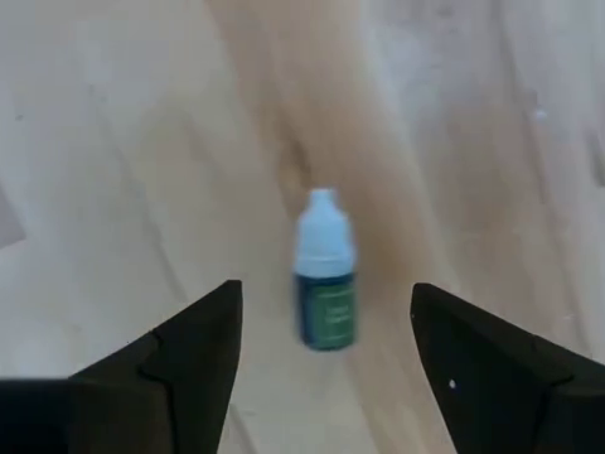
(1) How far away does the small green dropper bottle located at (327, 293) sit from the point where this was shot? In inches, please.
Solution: 4.4 inches
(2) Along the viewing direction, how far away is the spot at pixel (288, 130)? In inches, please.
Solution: 4.6 inches
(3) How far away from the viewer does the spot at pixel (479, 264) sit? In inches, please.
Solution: 4.8 inches
